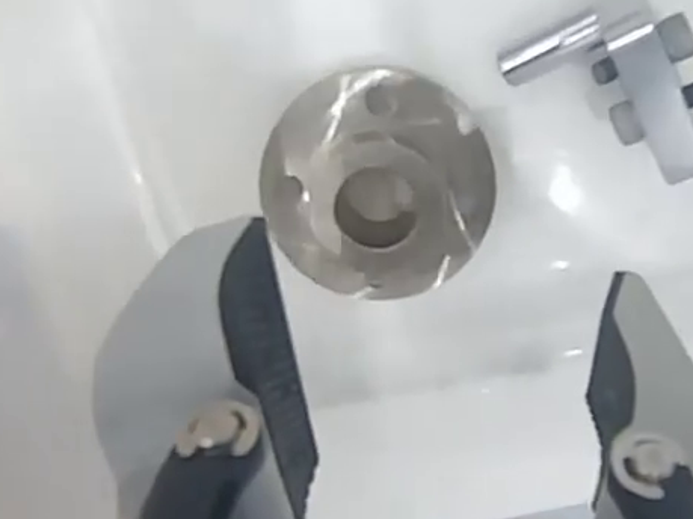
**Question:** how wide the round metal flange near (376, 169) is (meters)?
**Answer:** roughly 0.057m

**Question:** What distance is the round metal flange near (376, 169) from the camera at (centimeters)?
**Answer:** roughly 16.9cm

